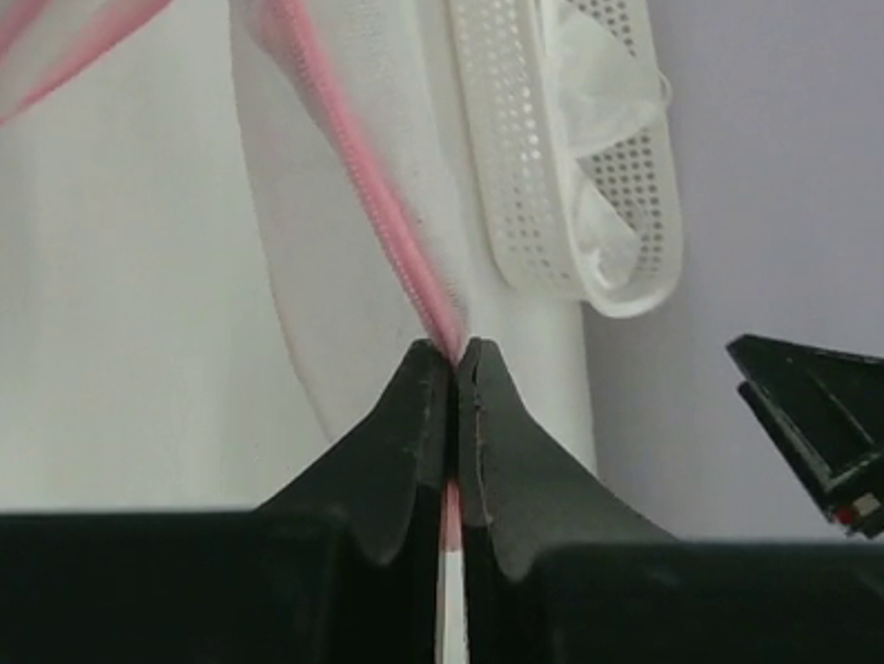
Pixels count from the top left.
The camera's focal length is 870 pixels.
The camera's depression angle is 35 degrees.
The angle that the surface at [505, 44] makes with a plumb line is 14 degrees.
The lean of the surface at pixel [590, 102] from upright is 38 degrees.
